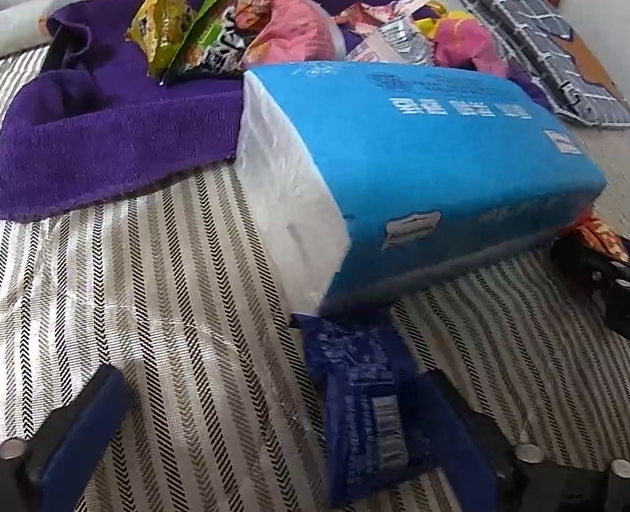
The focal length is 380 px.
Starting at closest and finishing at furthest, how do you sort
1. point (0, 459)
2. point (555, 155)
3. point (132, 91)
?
point (0, 459) < point (555, 155) < point (132, 91)

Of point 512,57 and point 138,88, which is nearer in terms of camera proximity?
point 138,88

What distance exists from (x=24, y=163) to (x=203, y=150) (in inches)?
3.11

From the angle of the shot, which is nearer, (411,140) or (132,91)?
(411,140)

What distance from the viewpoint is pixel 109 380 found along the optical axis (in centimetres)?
8.9

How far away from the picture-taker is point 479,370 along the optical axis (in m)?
0.134

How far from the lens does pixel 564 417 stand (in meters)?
0.128

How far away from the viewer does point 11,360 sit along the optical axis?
0.100 m

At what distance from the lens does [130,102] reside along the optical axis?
186 mm

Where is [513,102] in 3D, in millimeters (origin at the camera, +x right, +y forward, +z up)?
(94, 149, 70)

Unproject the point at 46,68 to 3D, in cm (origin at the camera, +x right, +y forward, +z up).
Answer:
(-14.8, 15.6, 10.9)

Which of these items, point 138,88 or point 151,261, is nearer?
point 151,261

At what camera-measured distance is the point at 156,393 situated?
0.108m

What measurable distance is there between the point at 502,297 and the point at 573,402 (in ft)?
0.200

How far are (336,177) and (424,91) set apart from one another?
6.5 centimetres

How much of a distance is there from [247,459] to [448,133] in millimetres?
121

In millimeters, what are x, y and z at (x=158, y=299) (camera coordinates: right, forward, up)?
(-56, 128, -15)

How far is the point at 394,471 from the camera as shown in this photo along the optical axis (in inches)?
3.67

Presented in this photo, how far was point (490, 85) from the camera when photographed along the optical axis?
156 millimetres

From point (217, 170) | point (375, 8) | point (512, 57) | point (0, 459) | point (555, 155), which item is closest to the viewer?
point (0, 459)

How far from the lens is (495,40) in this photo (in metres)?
0.197

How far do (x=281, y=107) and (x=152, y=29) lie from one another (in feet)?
0.485

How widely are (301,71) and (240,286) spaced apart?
0.267 ft
